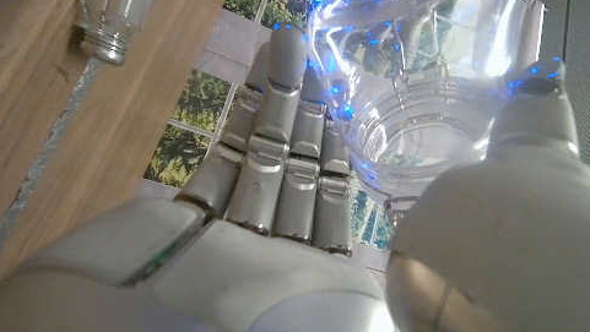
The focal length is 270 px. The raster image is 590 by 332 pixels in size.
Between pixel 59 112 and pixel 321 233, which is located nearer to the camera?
pixel 321 233

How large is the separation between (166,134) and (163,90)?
0.101 metres

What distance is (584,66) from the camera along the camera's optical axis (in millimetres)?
1110

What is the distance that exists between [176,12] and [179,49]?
70 millimetres

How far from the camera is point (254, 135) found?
0.106 meters

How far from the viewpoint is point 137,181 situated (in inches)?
22.06

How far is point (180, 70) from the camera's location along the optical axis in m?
0.567

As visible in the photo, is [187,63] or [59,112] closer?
[59,112]

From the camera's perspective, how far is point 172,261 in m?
0.065

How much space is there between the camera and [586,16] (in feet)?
3.915

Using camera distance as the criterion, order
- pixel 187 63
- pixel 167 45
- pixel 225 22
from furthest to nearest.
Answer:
pixel 225 22 → pixel 187 63 → pixel 167 45

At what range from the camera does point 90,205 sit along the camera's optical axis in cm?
42.9

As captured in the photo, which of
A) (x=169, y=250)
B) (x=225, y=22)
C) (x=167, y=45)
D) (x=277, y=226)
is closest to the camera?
(x=169, y=250)

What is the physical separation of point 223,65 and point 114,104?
11.27 inches

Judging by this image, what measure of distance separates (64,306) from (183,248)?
0.021 metres

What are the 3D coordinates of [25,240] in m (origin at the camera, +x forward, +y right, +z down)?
(0.332, -0.277, 0.073)

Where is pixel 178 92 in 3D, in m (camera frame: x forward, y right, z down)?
(0.595, -0.226, -0.135)

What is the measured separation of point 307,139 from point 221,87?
1.833 feet

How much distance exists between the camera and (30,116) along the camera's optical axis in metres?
0.280

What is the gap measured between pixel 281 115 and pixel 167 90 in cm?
49.5

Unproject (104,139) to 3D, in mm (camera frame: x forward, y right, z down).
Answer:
(405, -245, -32)

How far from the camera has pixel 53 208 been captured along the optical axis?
1.171ft

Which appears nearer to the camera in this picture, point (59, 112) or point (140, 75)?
point (59, 112)
